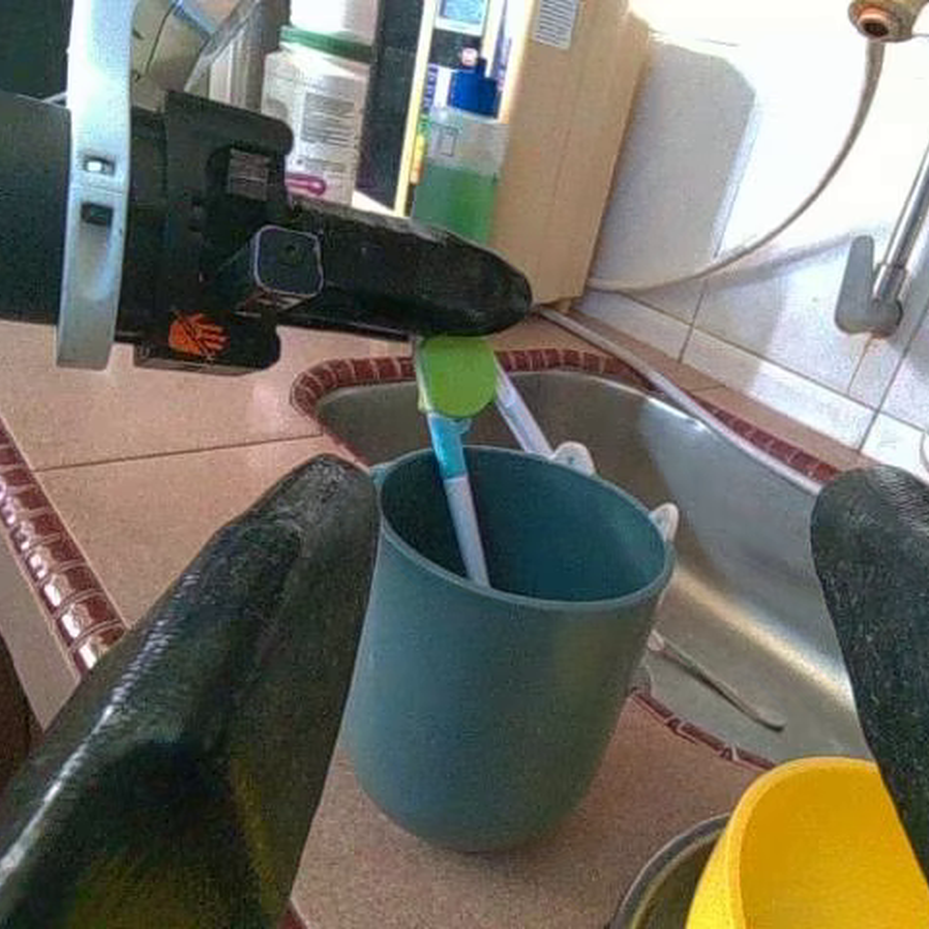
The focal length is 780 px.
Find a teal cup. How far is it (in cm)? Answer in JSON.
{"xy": [500, 666], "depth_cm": 18.5}
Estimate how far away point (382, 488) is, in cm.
20.8
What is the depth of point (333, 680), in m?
0.081
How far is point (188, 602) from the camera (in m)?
0.064
